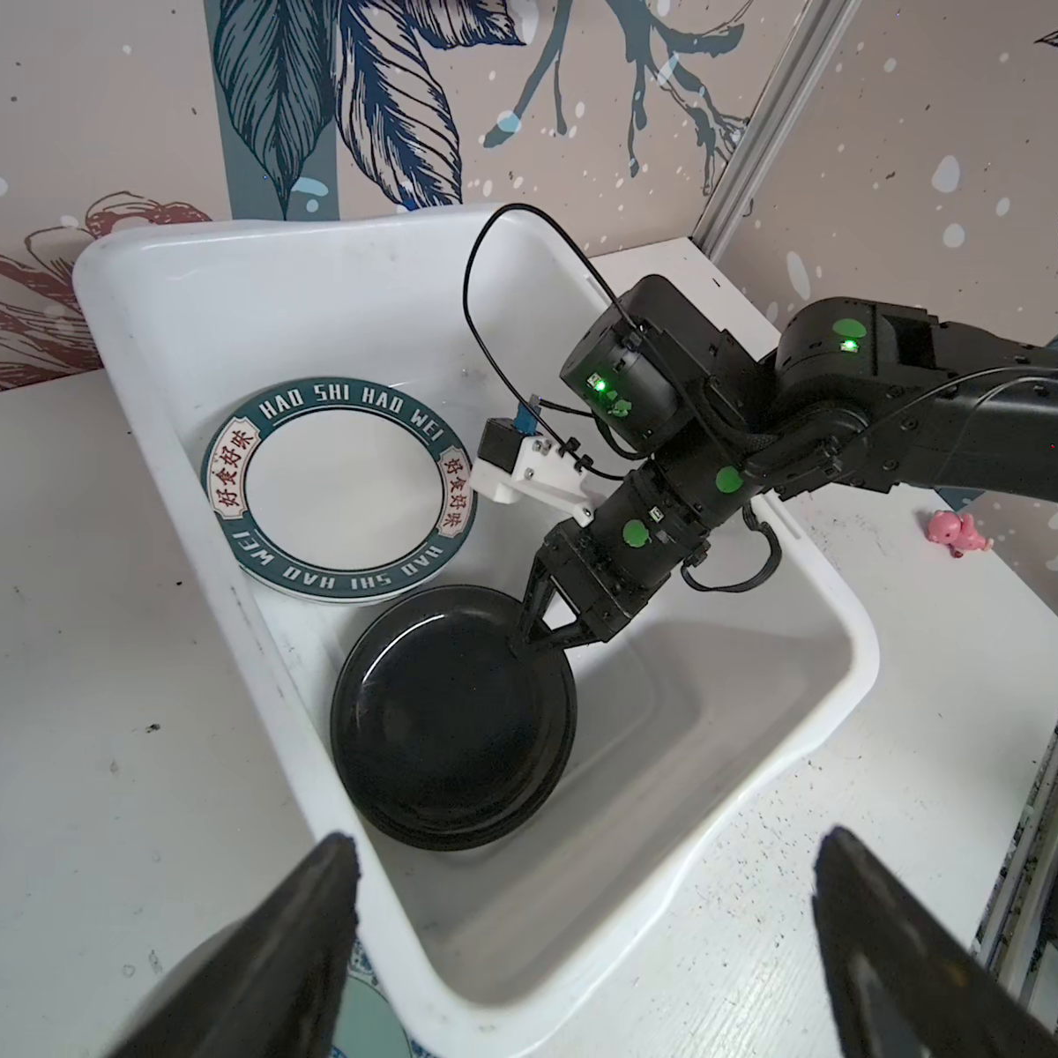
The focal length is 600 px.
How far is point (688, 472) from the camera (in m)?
0.323
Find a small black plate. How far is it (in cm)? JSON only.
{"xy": [450, 718], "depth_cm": 38.9}
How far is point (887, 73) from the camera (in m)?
0.674
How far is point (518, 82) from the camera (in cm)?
53.5
